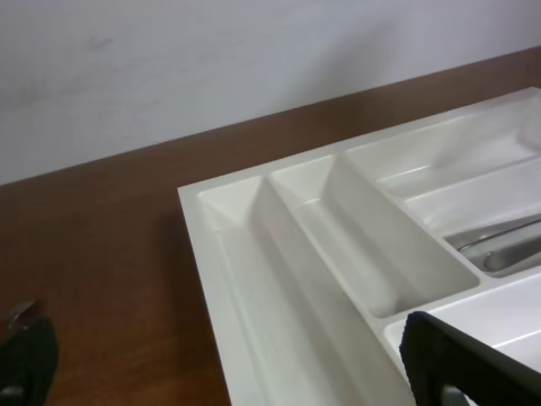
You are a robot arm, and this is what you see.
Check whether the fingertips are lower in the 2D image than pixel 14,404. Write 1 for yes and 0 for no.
0.
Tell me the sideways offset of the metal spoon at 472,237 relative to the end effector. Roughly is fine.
21 centimeters to the right.
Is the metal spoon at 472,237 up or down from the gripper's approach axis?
Down.
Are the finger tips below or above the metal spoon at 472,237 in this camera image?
Below.
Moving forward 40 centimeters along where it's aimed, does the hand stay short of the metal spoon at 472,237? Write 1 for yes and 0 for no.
0
